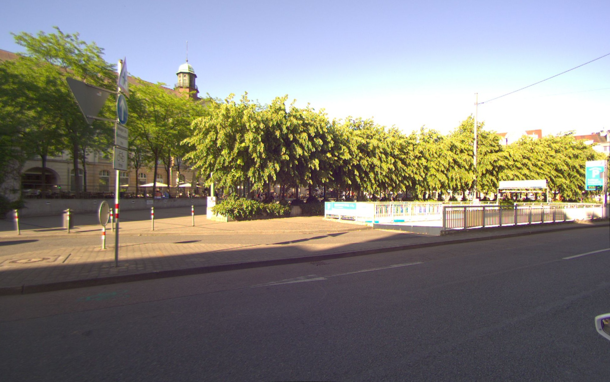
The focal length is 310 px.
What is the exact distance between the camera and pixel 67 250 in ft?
25.2

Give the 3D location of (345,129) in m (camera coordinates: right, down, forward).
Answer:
(2.93, -4.78, 24.29)

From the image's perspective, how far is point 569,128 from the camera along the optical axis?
3362cm

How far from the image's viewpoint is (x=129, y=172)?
6638mm

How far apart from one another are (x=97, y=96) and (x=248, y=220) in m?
10.4

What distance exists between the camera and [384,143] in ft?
82.9

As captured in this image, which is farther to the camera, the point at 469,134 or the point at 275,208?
the point at 469,134

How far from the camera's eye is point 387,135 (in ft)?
85.1

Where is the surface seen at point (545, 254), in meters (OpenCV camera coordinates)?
(6.08, 1.50, 7.98)

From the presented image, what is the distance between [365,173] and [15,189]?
80.3ft

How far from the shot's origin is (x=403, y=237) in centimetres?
1053

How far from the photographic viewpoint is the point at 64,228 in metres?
13.1

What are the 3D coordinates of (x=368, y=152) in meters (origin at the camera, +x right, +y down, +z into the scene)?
(4.86, -3.11, 24.97)

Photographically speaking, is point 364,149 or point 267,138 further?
point 364,149

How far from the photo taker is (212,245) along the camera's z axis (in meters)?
8.64

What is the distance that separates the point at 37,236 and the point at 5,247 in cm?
318

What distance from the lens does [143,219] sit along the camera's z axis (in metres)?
16.6

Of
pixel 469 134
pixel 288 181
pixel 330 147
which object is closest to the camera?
pixel 288 181

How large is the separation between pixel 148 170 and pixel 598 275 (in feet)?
239

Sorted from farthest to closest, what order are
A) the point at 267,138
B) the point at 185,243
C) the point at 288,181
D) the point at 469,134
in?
the point at 469,134, the point at 288,181, the point at 267,138, the point at 185,243

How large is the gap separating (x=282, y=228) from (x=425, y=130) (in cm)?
2092

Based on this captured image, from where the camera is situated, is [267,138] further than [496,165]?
No

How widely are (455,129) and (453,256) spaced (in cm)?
2608
